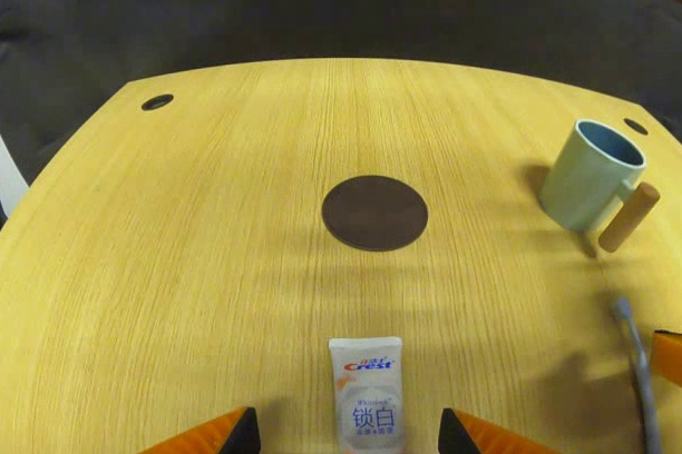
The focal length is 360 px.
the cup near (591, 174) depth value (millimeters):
259
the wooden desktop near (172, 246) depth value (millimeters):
302
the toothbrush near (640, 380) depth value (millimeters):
218
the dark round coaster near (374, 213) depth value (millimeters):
322
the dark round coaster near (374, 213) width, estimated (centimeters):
9.8
